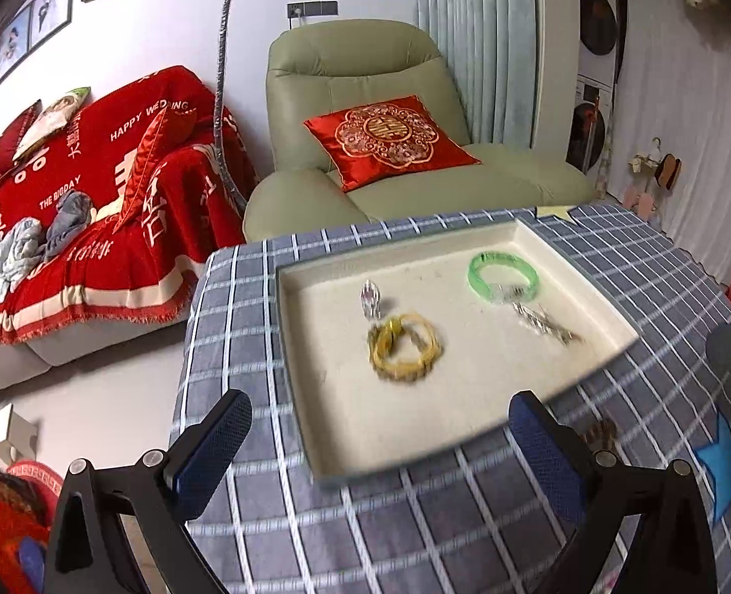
Query: Taking depth into account, what's the distance between the surface at (451,163) and the surface at (191,406)? Report lengths in cm. Leave out the unit.
Result: 86.2
Query: depth from camera for the surface at (522,160)
Report lengths in cm. Leave out the unit.
Result: 82.9
Query: How far is the surface at (262,513) from where the picture was taken? Report lengths in cm. Leave out the unit.
Result: 15.9
Query: How far from the camera would you say the surface at (263,146) is? Report lengths in cm. Leave out the unit.
Result: 137.3
Query: Kindly provide the distance between the surface at (420,262) and the surface at (627,359). Report lengths in cm. Leave out the unit.
Result: 24.5
Query: I need to know: is the surface at (451,163) nearer the camera than the surface at (191,406) is? Write 1 for yes and 0 for no.
Result: 0
Query: I'd like to know the distance between the surface at (522,160) and the surface at (262,513). Report lengths in cm. Leave out the unit.
Result: 104.7
